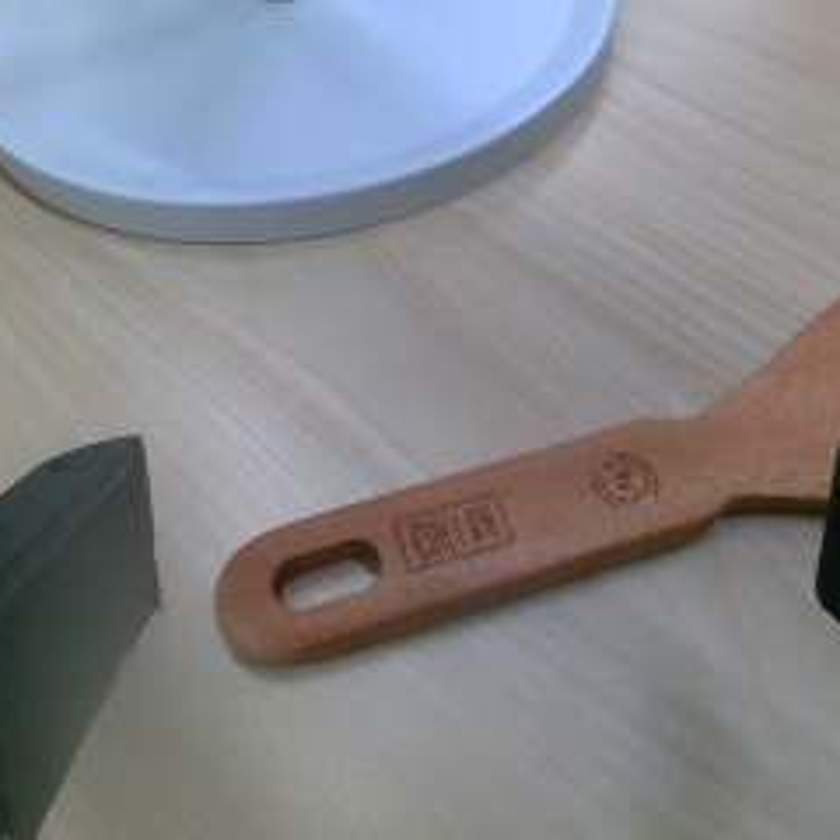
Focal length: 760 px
How far does the handle extend at its longest (metres)?
=> 0.095m
the handle broader than 0.01m
=> yep
